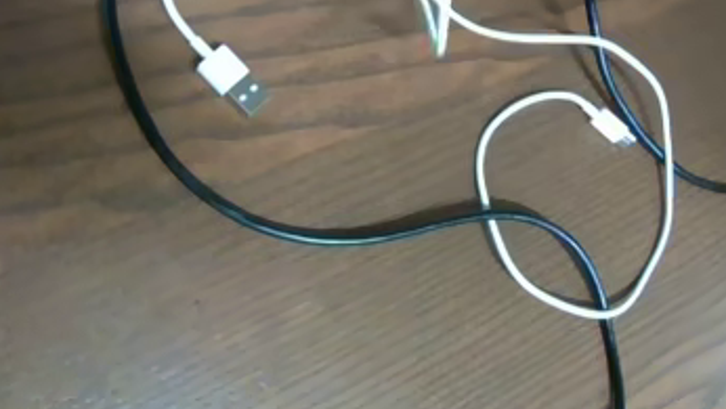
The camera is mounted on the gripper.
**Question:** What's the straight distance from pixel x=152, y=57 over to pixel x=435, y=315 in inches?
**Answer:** 5.8

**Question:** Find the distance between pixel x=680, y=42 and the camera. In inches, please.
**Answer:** 14.2

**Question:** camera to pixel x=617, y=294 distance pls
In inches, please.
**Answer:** 12.4

